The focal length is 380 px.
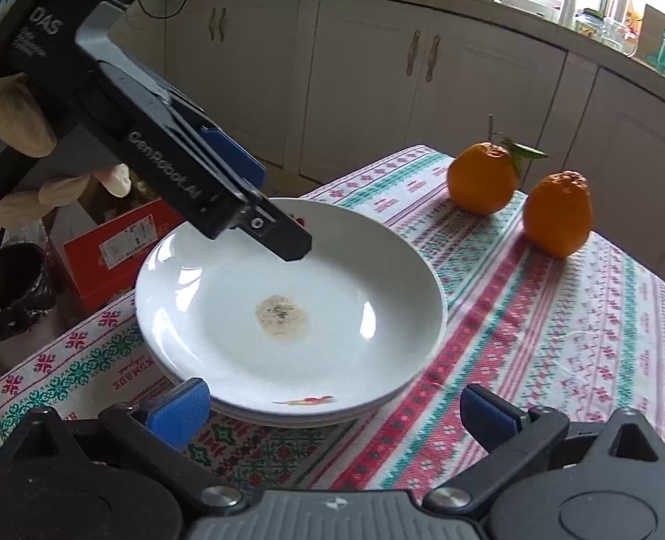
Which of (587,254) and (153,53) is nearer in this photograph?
(587,254)

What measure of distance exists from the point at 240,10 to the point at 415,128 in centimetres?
78.8

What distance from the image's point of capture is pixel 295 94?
123.4 cm

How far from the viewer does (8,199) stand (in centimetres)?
14.0

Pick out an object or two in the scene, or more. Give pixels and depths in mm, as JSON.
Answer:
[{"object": "black bin", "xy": [10, 291], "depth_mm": 692}, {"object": "red box", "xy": [115, 245], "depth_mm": 688}]

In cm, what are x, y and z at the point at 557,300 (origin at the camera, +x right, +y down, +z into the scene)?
(21.0, 2.5, 31.9)

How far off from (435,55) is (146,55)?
1.254 meters

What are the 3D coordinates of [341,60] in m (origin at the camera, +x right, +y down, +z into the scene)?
(0.027, -0.646, 1.074)

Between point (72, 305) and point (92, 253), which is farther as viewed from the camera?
point (72, 305)

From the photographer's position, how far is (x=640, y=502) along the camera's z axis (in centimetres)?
4.0

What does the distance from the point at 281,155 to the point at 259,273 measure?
123.4 centimetres

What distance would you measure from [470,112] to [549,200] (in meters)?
0.717

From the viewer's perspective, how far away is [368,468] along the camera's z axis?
0.184 metres

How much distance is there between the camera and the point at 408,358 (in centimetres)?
19.9

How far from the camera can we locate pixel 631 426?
0.067 metres

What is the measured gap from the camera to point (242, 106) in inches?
54.99

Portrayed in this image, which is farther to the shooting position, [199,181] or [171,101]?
[171,101]

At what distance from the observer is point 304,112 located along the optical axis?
125.3 centimetres
